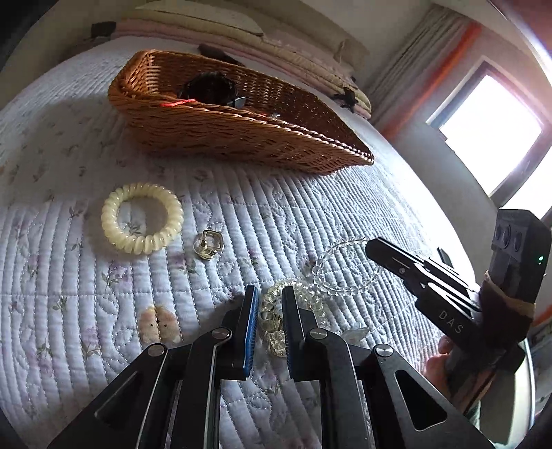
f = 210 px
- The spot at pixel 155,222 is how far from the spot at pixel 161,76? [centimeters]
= 21.3
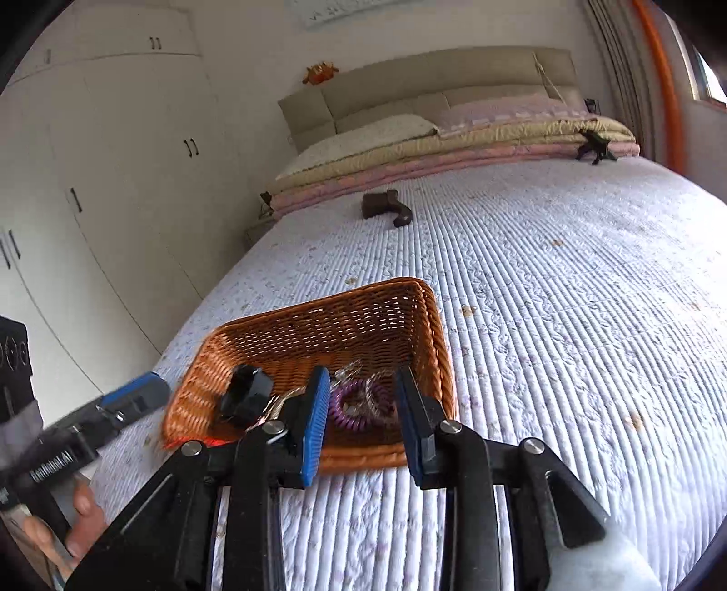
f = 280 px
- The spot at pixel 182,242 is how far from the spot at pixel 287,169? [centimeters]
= 70.1
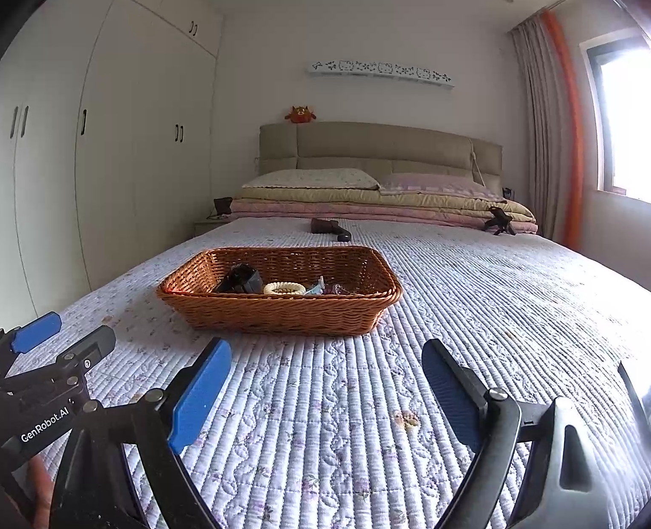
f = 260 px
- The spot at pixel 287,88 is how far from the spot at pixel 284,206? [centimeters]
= 121.1
